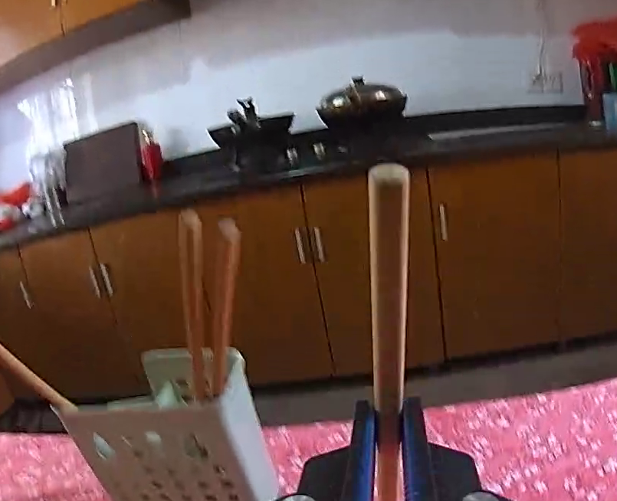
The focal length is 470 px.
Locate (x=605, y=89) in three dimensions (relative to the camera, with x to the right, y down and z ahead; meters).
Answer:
(1.164, -0.693, 1.565)

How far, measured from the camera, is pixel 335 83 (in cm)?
185.7

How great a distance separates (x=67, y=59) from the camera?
1.912 meters

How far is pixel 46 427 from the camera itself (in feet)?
5.529

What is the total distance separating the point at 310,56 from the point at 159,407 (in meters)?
1.815

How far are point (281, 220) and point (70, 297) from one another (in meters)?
0.869

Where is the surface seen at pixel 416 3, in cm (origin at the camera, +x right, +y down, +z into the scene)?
(40.0, -102.8, 172.6)

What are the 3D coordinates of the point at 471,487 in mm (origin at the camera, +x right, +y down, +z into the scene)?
(29, 44, 76)

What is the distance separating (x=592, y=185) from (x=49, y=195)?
226.2 centimetres

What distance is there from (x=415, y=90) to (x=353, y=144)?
1.553ft

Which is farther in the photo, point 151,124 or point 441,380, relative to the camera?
point 151,124

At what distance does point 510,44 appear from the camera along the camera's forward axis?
171.8 centimetres

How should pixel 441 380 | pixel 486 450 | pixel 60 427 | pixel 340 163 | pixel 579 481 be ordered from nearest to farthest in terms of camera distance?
1. pixel 579 481
2. pixel 486 450
3. pixel 340 163
4. pixel 441 380
5. pixel 60 427

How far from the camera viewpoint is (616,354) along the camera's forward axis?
55.00 inches

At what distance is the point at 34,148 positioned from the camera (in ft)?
6.858

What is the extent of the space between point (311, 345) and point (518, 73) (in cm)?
137.6

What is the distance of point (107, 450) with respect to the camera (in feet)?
0.914

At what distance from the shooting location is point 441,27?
1741mm

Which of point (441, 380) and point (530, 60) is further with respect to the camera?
point (530, 60)

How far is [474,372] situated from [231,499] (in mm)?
1414

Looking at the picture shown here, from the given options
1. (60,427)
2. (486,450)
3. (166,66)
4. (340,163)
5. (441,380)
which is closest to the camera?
(486,450)

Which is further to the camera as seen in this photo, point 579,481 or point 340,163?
point 340,163

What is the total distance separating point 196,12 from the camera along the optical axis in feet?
6.029
